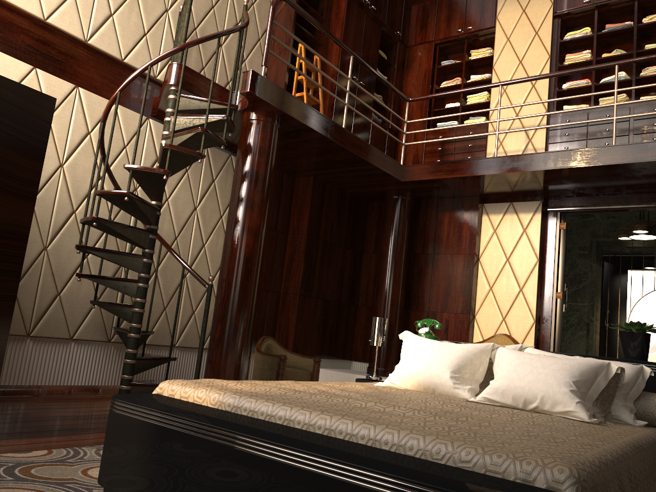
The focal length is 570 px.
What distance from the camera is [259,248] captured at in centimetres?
415

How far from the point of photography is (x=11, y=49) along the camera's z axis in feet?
12.3

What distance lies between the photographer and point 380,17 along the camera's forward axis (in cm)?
641

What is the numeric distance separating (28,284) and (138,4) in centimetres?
230

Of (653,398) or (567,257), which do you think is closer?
(653,398)

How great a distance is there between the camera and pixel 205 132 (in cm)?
369

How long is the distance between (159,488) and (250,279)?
8.28 feet

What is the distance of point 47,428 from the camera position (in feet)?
9.15

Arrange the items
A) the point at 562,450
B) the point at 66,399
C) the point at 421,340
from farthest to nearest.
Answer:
the point at 66,399 > the point at 421,340 > the point at 562,450

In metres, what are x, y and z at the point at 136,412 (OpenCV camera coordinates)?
(-0.58, 0.51, 1.73)

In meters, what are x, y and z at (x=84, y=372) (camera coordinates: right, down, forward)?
(-1.75, 0.91, 4.08)

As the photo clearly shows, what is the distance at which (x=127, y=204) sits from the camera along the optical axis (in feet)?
11.9

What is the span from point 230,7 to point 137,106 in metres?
1.42

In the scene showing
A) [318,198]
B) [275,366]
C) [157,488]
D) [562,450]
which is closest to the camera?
[562,450]

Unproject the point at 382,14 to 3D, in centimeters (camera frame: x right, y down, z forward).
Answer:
(62, -263, 645)

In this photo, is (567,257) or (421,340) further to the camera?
(567,257)

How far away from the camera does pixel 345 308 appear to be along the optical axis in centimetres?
625

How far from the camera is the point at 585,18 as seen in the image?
5.87m

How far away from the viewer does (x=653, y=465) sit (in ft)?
6.69

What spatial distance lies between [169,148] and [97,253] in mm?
837

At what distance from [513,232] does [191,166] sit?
10.4 feet

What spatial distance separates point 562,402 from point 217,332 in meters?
2.44

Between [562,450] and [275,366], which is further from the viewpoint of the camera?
[275,366]
